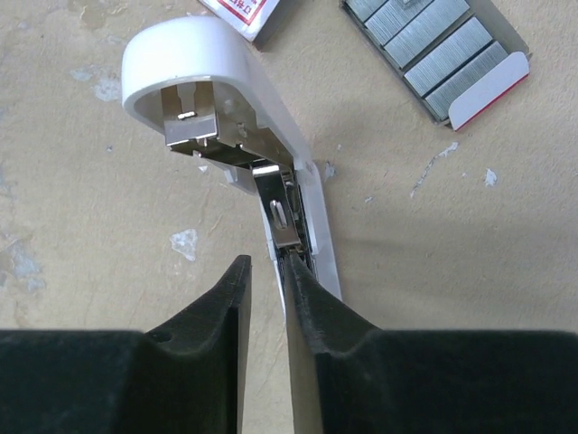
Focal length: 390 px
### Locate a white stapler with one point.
column 292, row 227

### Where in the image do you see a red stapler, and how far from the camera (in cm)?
The camera can't see the red stapler from here.

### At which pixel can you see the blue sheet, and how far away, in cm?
I can't see the blue sheet here.

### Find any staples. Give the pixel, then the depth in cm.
column 437, row 54, 16.7 cm

